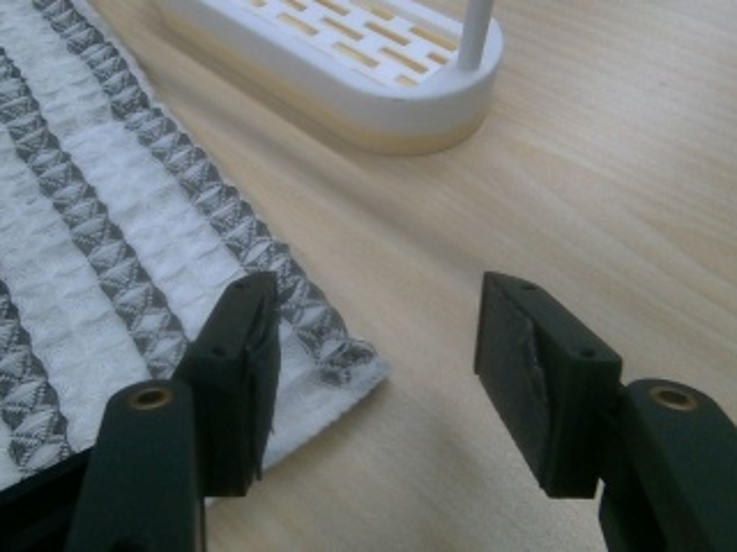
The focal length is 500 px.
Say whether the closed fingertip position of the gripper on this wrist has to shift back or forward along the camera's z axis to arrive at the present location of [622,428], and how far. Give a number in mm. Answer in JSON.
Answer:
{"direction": "back", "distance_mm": 43}

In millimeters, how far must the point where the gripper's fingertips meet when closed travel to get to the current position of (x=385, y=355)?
31

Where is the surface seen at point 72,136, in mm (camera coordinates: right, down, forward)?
(-105, -50, 170)

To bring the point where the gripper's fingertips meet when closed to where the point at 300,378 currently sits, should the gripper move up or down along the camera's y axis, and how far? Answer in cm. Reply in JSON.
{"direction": "down", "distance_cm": 1.9}

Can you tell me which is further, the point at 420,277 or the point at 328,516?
the point at 420,277

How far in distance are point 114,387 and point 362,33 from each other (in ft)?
0.520

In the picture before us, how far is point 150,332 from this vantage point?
0.434ft

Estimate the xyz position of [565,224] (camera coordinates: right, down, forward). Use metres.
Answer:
(0.063, -0.017, 0.165)

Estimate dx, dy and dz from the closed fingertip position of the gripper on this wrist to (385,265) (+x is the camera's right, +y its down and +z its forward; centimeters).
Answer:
(0.4, -1.0, 4.2)

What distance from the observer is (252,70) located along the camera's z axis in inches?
7.65

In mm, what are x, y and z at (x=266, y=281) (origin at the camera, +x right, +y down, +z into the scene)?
(-20, 1, 96)

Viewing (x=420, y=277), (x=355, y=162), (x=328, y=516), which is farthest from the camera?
(x=355, y=162)

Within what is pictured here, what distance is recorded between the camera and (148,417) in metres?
0.060

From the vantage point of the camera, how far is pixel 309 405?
0.127 m

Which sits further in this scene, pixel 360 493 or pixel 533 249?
pixel 533 249

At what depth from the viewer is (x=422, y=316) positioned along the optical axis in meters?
0.146

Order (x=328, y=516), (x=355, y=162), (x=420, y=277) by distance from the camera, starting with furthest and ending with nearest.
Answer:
(x=355, y=162) → (x=420, y=277) → (x=328, y=516)

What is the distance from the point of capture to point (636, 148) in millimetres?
184

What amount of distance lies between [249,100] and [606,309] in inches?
5.77

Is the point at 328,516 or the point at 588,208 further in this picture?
the point at 588,208

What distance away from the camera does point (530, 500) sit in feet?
0.398

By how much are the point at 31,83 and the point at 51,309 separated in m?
0.106

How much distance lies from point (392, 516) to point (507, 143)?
0.429 feet

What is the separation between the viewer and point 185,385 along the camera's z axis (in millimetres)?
67

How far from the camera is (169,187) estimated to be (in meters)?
0.158

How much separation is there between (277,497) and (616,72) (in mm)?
200

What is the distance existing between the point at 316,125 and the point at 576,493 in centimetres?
15.0
